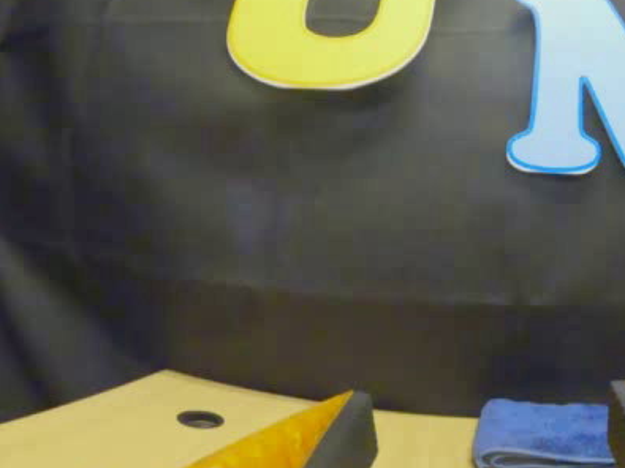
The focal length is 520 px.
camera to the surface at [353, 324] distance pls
64.0 centimeters.
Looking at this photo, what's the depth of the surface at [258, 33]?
68.1 centimeters.
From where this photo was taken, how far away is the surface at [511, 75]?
58.4 centimeters.
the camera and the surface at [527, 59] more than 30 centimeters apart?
Yes.
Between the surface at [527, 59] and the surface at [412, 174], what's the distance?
23.5 centimeters.
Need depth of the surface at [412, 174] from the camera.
61.2 centimeters.
